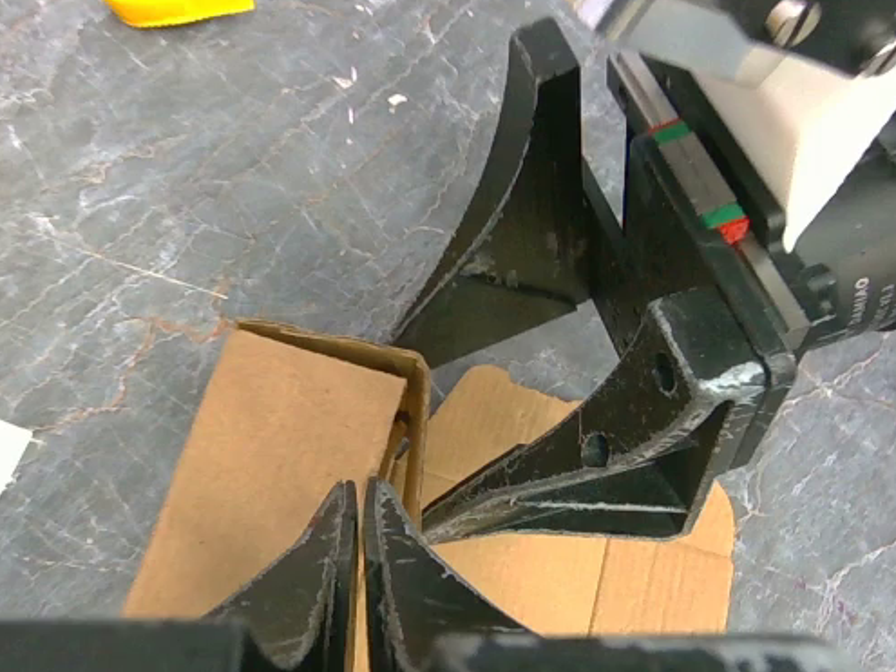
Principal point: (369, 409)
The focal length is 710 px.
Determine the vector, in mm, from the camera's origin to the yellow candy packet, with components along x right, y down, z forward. (-100, -172, 300)
